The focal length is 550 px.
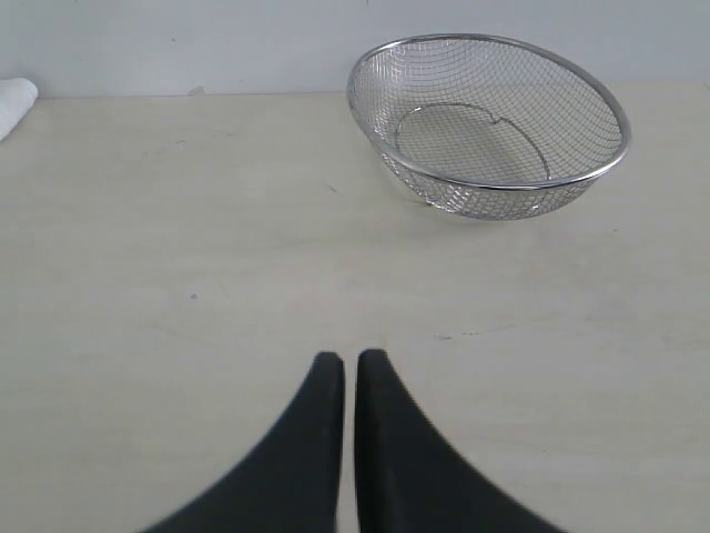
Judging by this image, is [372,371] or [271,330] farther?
[271,330]

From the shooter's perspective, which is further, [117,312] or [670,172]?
[670,172]

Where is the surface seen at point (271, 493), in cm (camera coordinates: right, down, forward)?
(-1.0, 3.0, 6.6)

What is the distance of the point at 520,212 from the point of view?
39.4 cm

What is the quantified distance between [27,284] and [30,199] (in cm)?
12.9

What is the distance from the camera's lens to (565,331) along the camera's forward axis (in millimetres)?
344

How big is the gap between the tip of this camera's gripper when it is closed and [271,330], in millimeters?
242

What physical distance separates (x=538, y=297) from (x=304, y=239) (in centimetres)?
17.8

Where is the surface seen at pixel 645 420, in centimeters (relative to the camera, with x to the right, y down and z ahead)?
(15.5, 9.4, 29.4)

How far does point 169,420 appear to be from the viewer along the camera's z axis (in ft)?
1.00

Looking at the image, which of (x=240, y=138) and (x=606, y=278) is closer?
(x=606, y=278)

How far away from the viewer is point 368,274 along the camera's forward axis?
394 millimetres

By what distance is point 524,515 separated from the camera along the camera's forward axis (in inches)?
2.50

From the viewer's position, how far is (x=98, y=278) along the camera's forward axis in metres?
0.40

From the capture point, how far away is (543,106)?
1.772 ft

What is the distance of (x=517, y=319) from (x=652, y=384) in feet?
0.27

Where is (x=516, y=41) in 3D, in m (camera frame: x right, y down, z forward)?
(0.165, -0.203, 0.557)

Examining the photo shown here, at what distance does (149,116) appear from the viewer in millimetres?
624

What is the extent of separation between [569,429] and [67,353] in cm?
30.1

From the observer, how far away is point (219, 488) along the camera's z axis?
6.8 cm

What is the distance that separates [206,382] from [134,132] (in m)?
0.37

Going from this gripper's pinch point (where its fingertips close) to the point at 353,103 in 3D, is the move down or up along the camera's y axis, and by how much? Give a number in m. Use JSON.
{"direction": "up", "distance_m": 0.150}

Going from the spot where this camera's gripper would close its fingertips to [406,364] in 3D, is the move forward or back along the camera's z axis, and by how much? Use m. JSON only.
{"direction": "forward", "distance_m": 0.209}

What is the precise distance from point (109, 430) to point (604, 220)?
375 mm

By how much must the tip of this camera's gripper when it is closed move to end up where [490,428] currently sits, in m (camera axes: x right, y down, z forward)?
(0.074, 0.067, 0.173)

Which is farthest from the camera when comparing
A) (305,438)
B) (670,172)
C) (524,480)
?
(670,172)

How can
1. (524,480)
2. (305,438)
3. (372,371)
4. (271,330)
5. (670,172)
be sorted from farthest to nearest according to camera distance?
(670,172) > (271,330) > (524,480) > (372,371) > (305,438)
